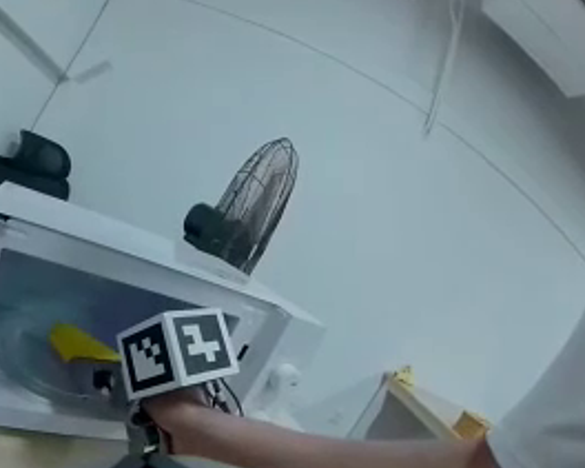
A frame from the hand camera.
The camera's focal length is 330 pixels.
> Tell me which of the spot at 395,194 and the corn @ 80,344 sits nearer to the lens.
corn @ 80,344
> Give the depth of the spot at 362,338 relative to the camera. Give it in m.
1.94
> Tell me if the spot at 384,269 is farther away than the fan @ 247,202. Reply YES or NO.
YES
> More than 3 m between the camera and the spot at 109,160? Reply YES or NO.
NO
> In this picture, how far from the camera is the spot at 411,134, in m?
1.96
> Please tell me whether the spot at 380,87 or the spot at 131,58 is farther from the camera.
spot at 380,87
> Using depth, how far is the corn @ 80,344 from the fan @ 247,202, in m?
0.93
